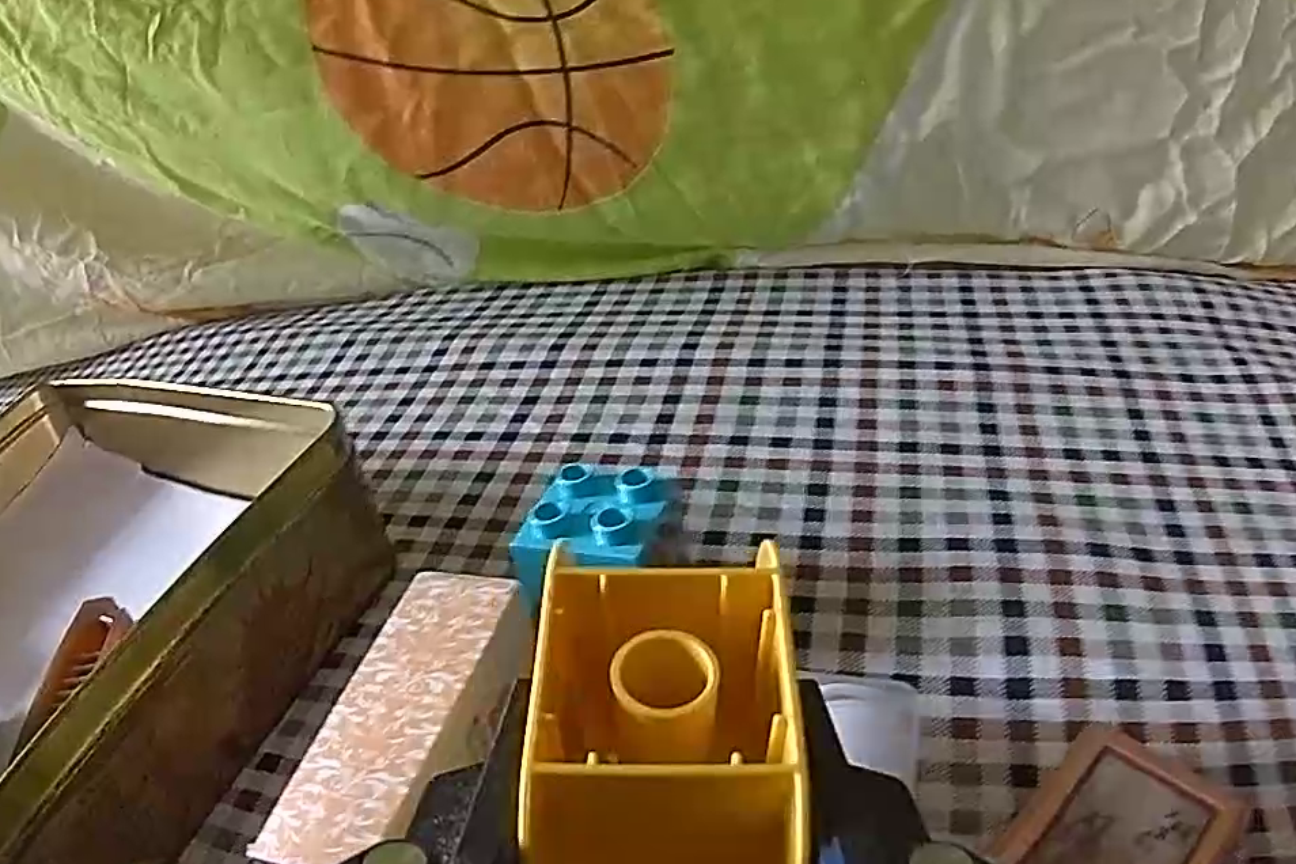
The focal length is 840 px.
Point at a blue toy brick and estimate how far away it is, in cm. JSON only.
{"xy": [607, 518], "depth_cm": 18.6}
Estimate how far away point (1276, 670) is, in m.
0.16
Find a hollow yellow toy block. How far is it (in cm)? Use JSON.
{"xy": [660, 751], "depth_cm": 9.5}
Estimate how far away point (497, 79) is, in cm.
30.6
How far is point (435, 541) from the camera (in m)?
0.25
